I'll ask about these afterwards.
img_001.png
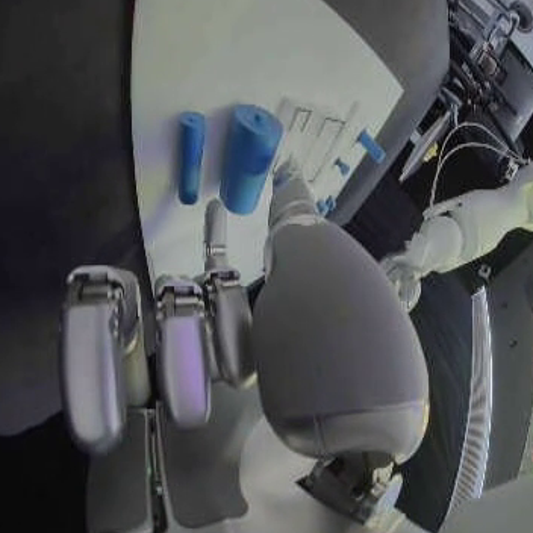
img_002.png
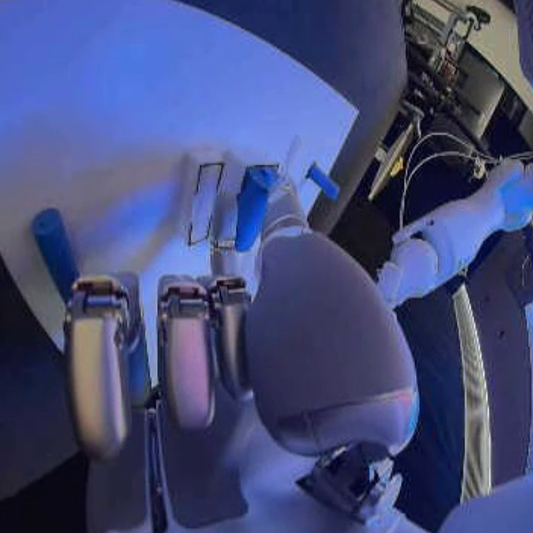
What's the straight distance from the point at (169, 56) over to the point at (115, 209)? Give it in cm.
7.1
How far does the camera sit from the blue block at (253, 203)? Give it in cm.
14.0
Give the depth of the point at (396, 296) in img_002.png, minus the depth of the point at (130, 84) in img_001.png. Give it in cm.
24.3
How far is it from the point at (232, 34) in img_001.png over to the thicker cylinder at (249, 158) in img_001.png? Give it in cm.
6.0
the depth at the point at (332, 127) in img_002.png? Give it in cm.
23.5
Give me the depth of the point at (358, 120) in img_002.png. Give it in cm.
28.9
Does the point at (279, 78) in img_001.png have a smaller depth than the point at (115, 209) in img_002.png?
no
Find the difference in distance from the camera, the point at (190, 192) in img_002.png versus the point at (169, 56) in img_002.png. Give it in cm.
5.4
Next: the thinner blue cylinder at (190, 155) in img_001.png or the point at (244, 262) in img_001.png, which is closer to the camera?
thinner blue cylinder at (190, 155) in img_001.png
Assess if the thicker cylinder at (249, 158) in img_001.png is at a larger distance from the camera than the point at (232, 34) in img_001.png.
yes
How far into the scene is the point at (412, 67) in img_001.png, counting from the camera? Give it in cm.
21.7
